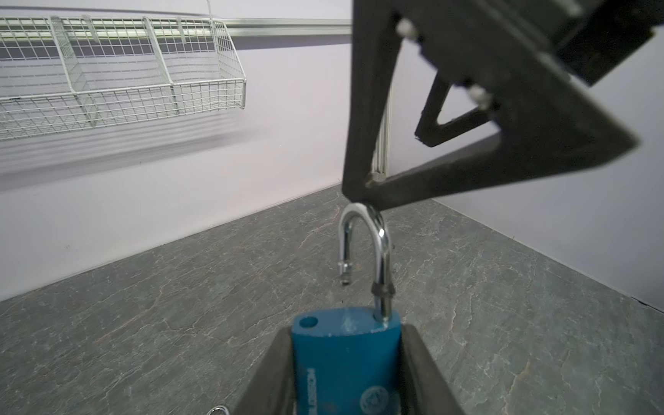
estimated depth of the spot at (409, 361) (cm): 7.8
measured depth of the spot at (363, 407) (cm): 8.4
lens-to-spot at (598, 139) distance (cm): 4.2
